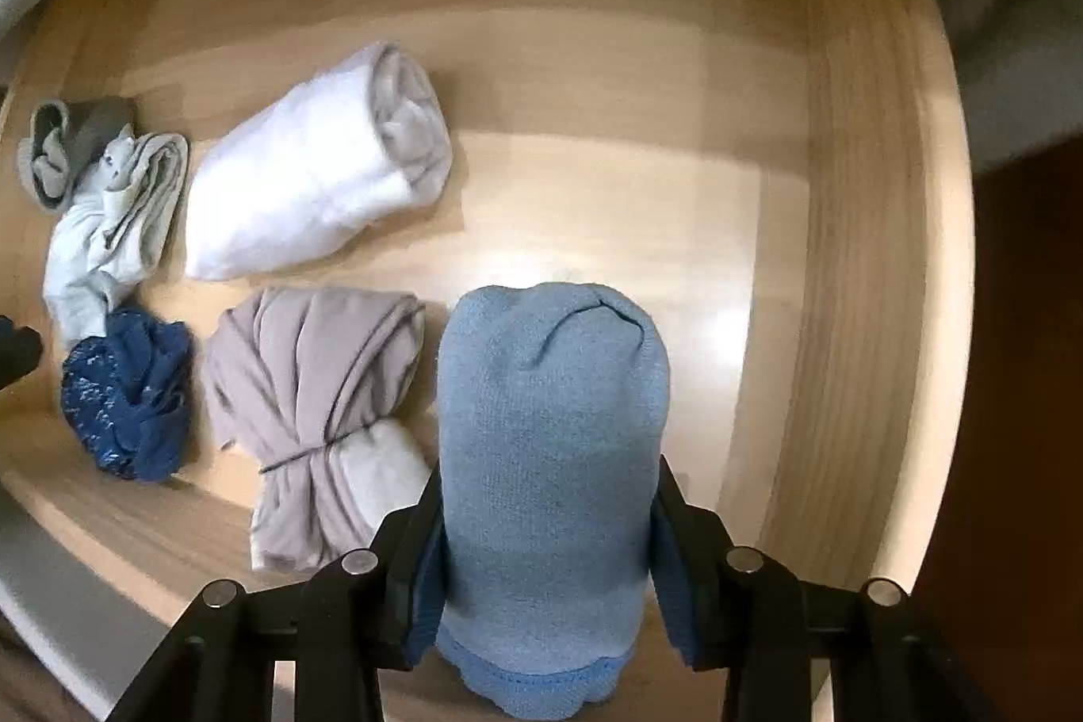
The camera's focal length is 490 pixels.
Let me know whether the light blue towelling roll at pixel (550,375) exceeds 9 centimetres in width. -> No.
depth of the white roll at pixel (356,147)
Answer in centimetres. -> About 14 centimetres from the camera.
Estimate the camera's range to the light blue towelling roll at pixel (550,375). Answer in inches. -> 3 inches.
